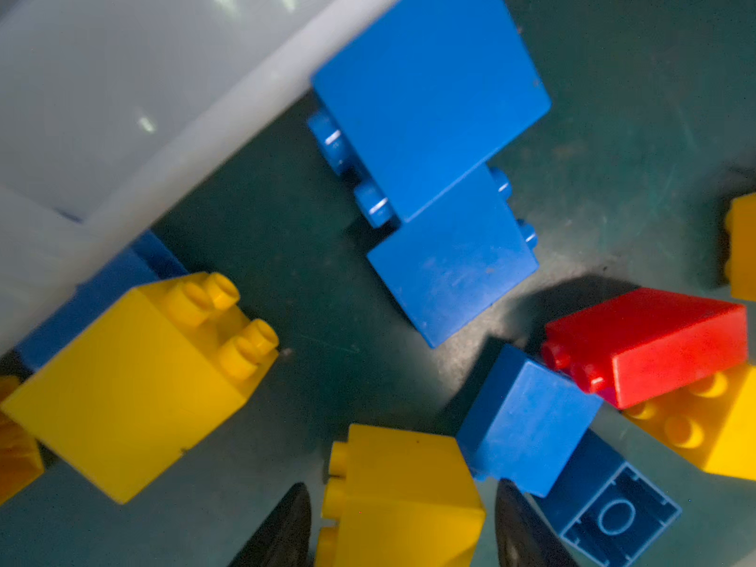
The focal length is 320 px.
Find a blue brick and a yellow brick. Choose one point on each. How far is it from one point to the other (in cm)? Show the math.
Blue brick: pixel (531, 414), depth ≈ 10.1 cm
Yellow brick: pixel (748, 422), depth ≈ 9.2 cm
Difference in the image plane ≈ 6.0 cm
Depth difference = 10.1 - 9.2 = 0.9 cm
Distance = sqrt(difference in the image plane^2 + depth difference^2) = sqrt(6.0^2 + 0.9^2) = 6.1 cm
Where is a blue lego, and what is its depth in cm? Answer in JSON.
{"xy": [606, 511], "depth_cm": 11.3}
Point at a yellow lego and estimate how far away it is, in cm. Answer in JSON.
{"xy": [168, 363], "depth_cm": 6.6}
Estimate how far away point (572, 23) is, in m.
0.092
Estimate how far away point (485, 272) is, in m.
0.088
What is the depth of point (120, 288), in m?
0.079
